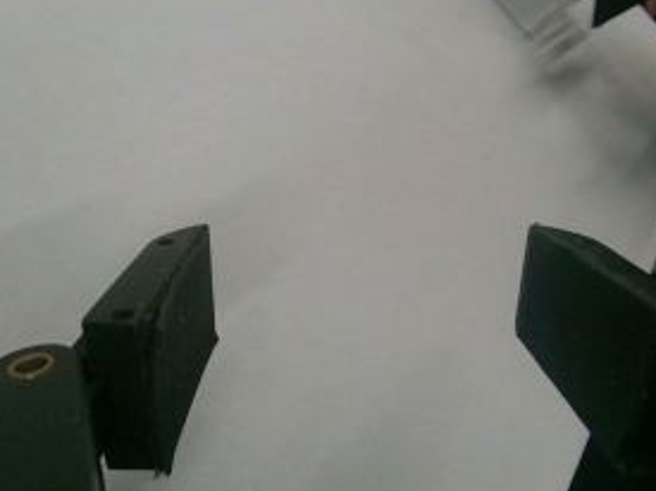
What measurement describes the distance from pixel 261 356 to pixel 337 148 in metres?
0.097

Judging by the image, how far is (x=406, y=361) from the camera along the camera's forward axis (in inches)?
7.43

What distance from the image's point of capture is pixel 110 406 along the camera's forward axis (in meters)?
0.072

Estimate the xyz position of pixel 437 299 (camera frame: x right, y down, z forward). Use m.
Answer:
(0.044, 0.022, 0.209)

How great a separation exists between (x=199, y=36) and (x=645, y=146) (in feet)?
1.060

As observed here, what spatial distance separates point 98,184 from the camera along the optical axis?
159 millimetres

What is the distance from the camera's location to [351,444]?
16.4cm

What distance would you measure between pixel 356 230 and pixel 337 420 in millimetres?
74

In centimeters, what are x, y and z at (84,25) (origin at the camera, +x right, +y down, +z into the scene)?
(-8.6, -7.8, 18.2)

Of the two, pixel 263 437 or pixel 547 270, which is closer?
pixel 547 270

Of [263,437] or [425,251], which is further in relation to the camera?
[425,251]

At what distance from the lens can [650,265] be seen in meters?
0.307

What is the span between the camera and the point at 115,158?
0.165m

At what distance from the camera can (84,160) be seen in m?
0.160

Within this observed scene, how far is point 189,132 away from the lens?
184 mm

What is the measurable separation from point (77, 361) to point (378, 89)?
8.18 inches

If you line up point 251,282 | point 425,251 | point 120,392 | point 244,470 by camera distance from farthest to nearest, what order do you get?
1. point 425,251
2. point 251,282
3. point 244,470
4. point 120,392

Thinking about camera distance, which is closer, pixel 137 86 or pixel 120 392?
pixel 120 392

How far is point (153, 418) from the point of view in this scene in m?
0.072

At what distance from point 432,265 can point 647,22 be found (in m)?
0.423

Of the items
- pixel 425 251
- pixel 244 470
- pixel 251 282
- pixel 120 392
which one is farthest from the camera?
pixel 425 251

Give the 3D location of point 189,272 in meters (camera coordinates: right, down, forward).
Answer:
(-0.024, 0.005, 0.089)

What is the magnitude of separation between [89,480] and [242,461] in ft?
0.336
